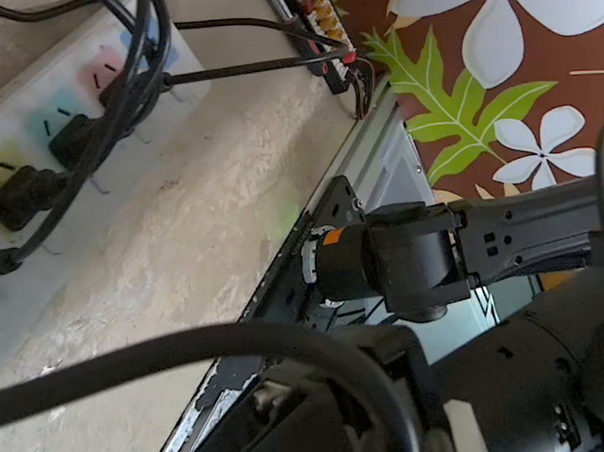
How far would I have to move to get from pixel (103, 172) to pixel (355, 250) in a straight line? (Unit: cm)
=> 22.3 cm
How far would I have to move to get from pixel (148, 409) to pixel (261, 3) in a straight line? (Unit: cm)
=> 34.0 cm
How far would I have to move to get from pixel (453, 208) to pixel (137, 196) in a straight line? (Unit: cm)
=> 22.8 cm
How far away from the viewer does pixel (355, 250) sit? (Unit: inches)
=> 19.4 in
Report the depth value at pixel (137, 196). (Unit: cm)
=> 39.8 cm
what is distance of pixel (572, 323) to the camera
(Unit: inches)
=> 7.9 in
